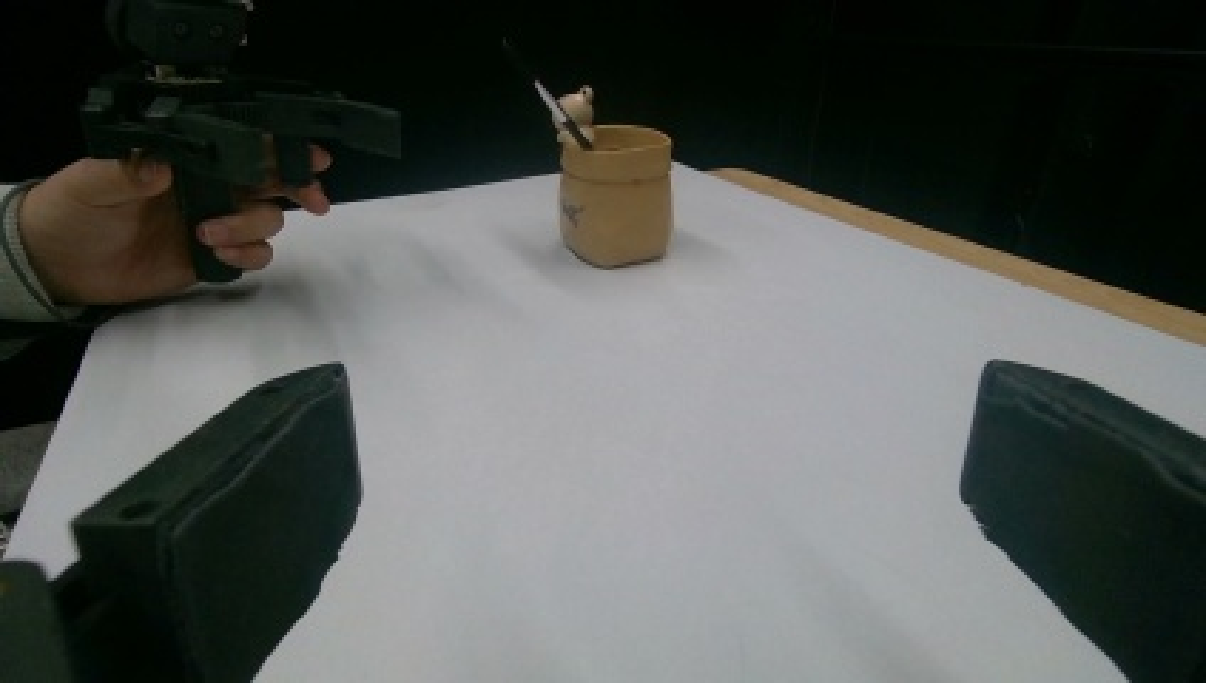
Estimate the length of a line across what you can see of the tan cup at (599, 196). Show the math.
Physical span ≈ 7.1 cm
Edges: (561, 196), (669, 196)
Span in pixels = 669 - 561 = 108 px
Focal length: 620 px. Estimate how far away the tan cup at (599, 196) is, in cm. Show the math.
Distance from the camera = focal length × physical span / span in pixels = 620 × 7.1 / 108 = 40.8 cm
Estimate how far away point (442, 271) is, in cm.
40.7
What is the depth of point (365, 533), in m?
0.21
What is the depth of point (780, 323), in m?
0.34
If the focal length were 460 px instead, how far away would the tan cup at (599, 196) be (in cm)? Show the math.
Distance from the camera = focal length × physical span / span in pixels = 460 × 7.1 / 108 = 30.2 cm
